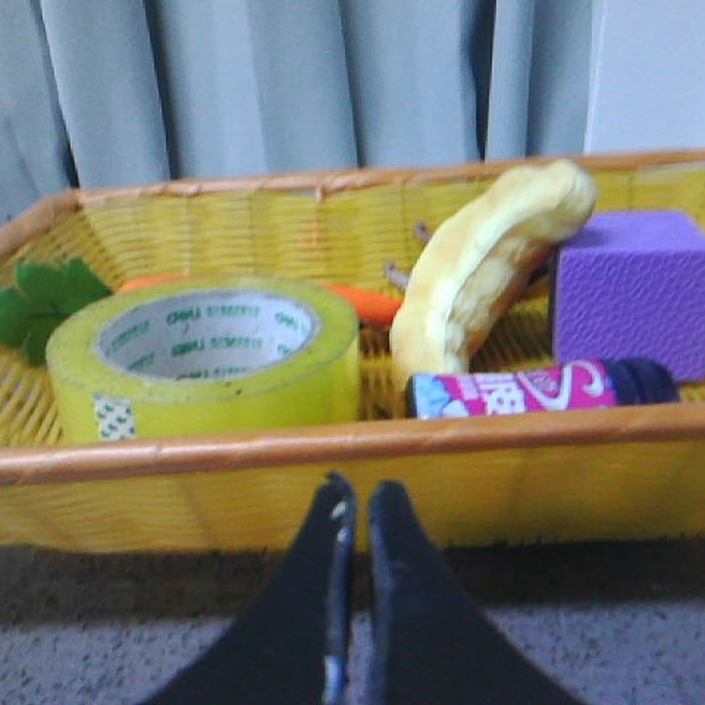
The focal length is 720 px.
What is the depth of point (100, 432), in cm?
22.7
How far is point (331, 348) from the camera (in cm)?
24.7
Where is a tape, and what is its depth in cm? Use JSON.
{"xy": [175, 359], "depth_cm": 30.7}
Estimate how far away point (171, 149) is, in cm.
61.7
